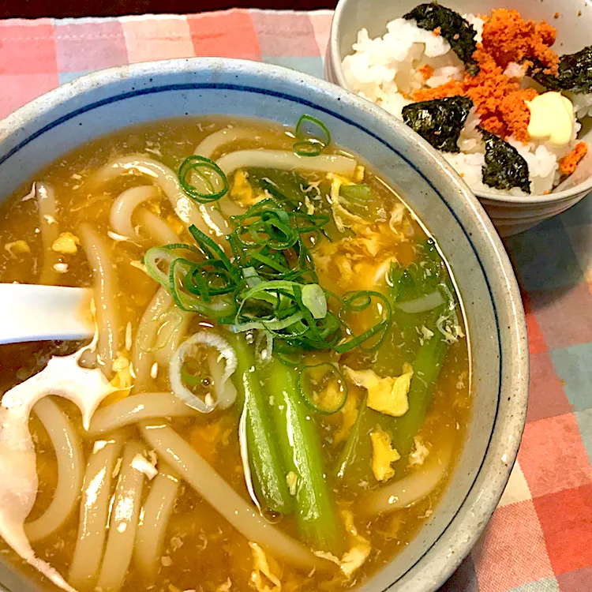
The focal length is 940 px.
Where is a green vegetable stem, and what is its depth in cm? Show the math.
Location: (260, 432)
Endpoints: (238, 335), (278, 511)
Size in pixels = sqrt((278 - 238)^2 + (511 - 335)^2) = 180 px
Physical size ≈ 5.8 cm
Depth = focal length * physical size / size in pixels = 940 * 5.8 / 180 = 30.3 cm
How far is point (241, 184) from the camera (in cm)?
33.4
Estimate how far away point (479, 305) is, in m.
0.309
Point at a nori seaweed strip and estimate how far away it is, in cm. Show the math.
Location: (439, 120)
Endpoints: (402, 119), (465, 121)
Size in pixels = sqrt((465 - 402)^2 + (121 - 119)^2) = 63 px
Physical size ≈ 2.6 cm
Depth = focal length * physical size / size in pixels = 940 * 2.6 / 63 = 38.8 cm
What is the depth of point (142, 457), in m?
0.297
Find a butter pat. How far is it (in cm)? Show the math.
Location: (551, 118)
Endpoints: (543, 93), (560, 147)
Size in pixels = sqrt((560 - 543)^2 + (147 - 93)^2) = 57 px
Physical size ≈ 2.4 cm
Depth = focal length * physical size / size in pixels = 940 * 2.4 / 57 = 39.6 cm
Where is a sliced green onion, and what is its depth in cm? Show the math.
Location: (376, 329)
Endpoints: (362, 349), (369, 290)
Size in pixels = sqrt((369 - 362)^2 + (349 - 290)^2) = 59 px
Physical size ≈ 2.0 cm
Depth = focal length * physical size / size in pixels = 940 * 2.0 / 59 = 31.9 cm
